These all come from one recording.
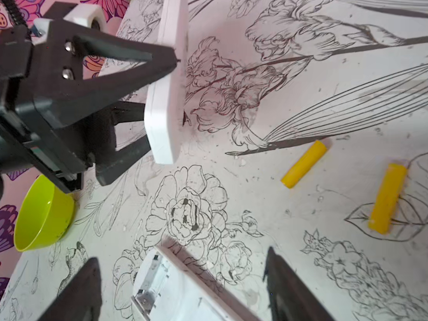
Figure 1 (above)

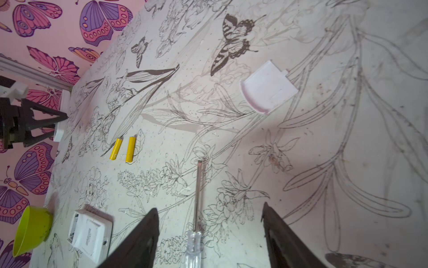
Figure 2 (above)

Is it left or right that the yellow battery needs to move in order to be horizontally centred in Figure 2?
right
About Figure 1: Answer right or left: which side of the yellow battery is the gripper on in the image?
left
